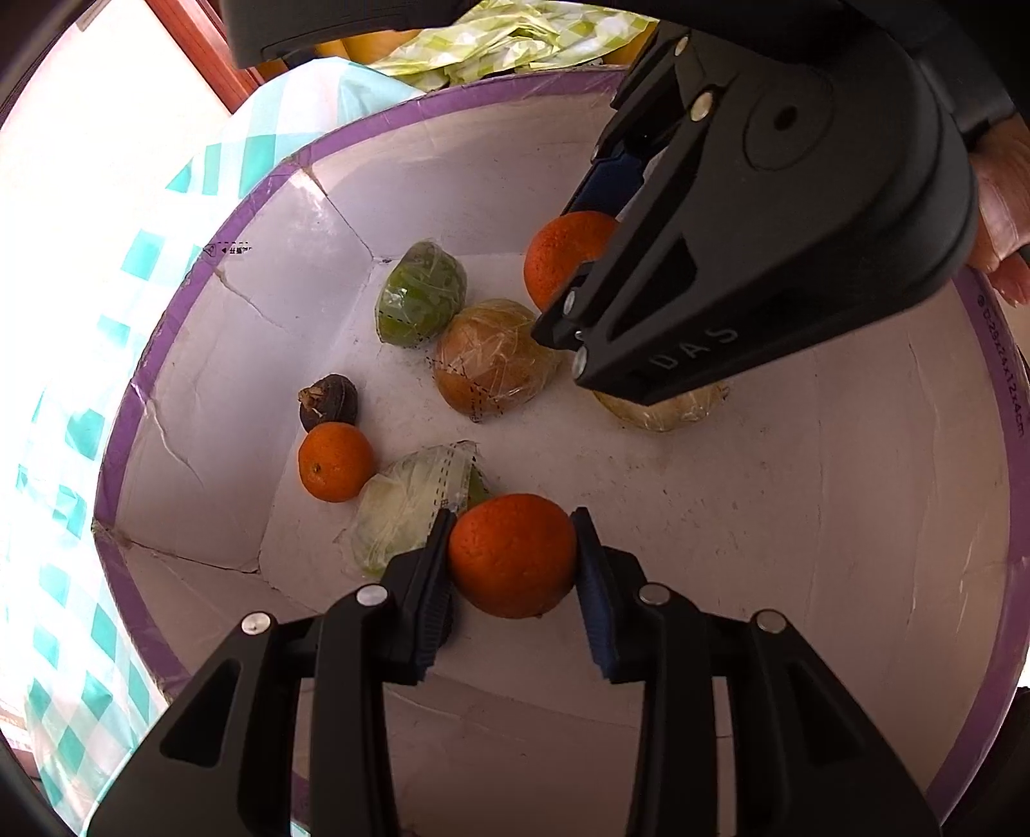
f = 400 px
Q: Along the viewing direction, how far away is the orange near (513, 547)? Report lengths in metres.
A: 0.093 m
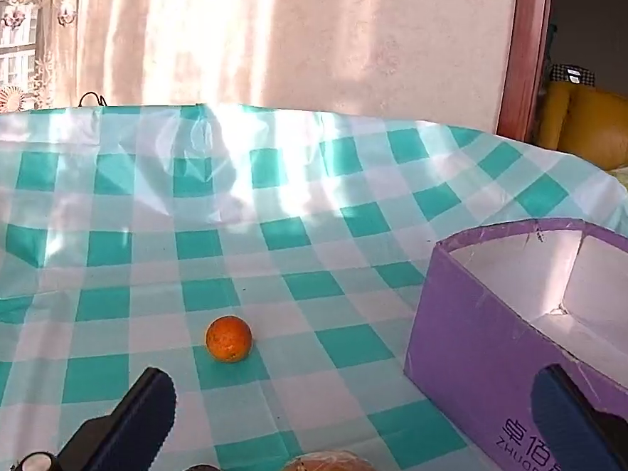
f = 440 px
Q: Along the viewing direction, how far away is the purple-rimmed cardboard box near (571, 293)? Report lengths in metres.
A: 0.463 m
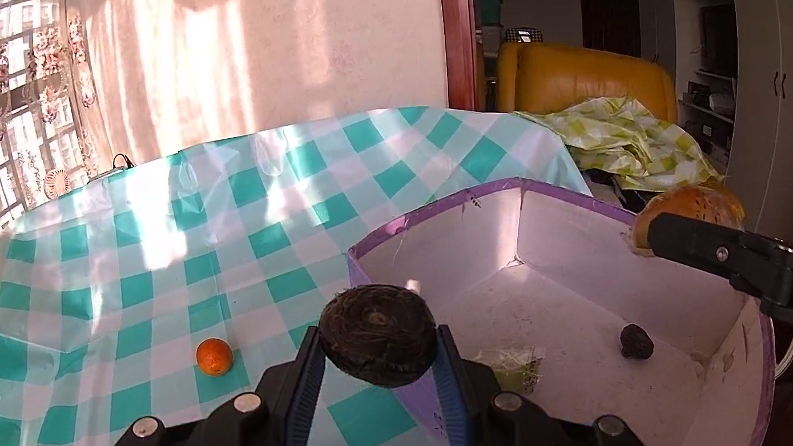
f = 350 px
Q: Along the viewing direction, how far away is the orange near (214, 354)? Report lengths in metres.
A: 0.297 m
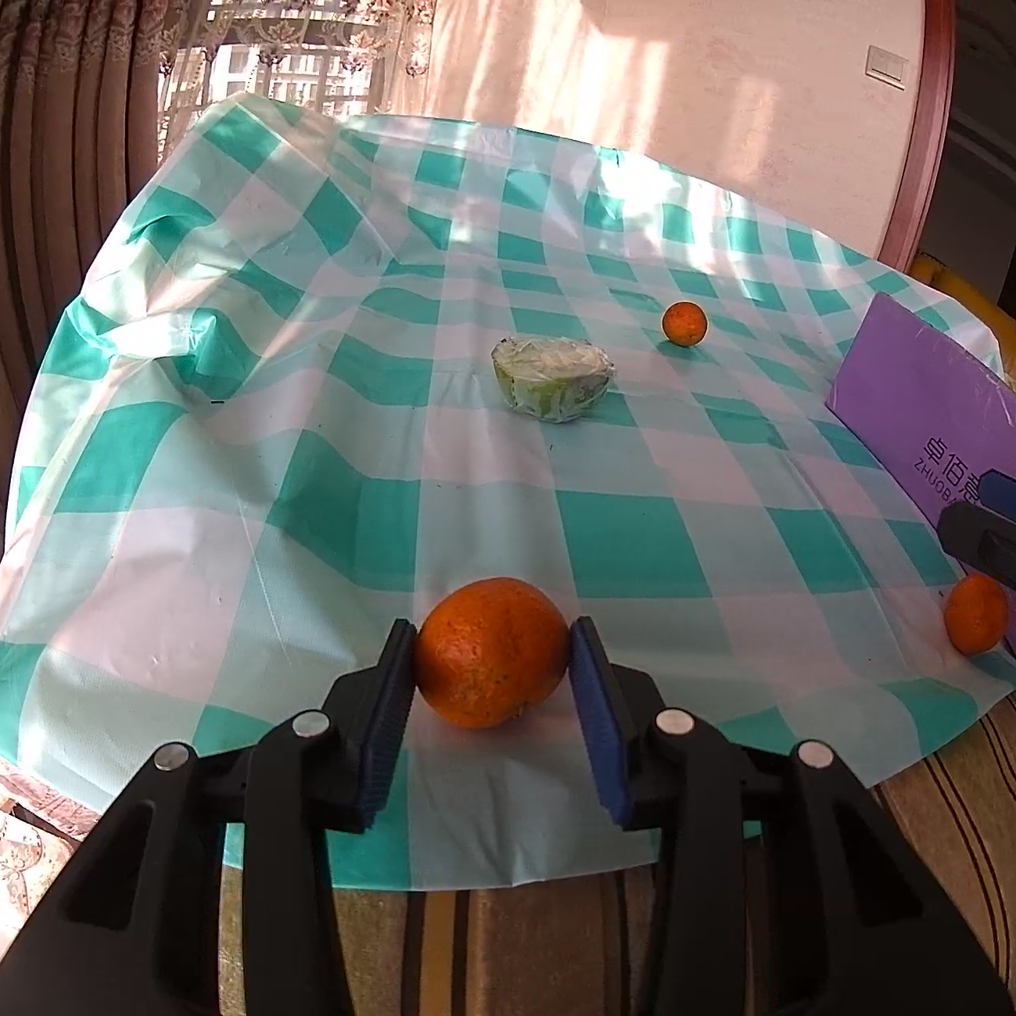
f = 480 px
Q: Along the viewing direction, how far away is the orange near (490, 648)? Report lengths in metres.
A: 0.103 m
